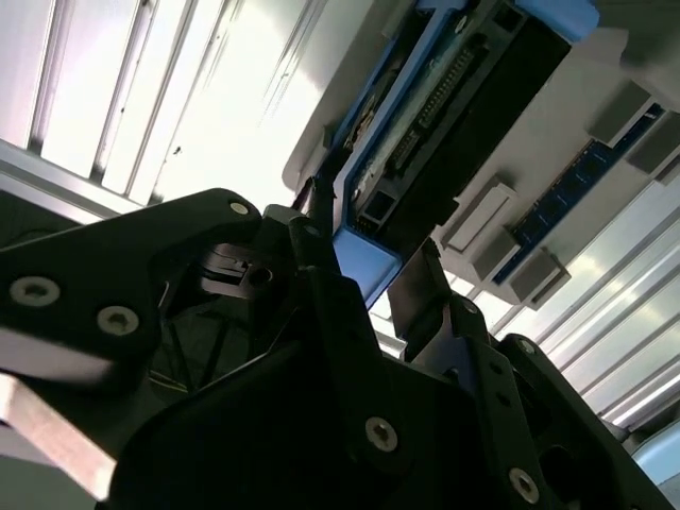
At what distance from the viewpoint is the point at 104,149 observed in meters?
0.270

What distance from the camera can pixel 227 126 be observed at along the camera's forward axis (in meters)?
0.262

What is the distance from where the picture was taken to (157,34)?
23.5 cm

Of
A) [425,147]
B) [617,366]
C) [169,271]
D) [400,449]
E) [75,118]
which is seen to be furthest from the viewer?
[617,366]

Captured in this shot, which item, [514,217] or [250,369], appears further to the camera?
[514,217]

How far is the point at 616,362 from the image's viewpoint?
1.194 feet

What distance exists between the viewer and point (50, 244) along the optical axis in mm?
70

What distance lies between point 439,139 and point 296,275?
5.2 cm

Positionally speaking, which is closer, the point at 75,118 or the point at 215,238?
the point at 215,238

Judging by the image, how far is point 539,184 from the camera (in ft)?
0.894

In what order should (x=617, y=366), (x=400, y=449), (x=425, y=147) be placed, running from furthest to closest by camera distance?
1. (x=617, y=366)
2. (x=425, y=147)
3. (x=400, y=449)

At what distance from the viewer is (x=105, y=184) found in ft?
0.923

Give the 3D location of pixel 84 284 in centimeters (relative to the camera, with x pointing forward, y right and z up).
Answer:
(6.6, -4.0, -0.5)

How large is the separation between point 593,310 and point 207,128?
1.053 feet

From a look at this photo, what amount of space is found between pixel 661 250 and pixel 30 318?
0.375 metres

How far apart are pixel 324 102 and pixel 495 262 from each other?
15.1cm

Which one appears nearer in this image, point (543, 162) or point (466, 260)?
point (543, 162)

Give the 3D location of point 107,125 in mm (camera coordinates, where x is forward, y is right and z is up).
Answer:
(262, -144, 80)

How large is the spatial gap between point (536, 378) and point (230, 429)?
0.259 feet

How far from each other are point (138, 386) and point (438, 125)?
0.089 meters

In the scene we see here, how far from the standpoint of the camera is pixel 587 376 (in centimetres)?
37.4

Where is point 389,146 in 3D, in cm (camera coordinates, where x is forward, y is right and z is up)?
(11.9, 1.5, 3.0)

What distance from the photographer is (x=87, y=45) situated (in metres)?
0.238
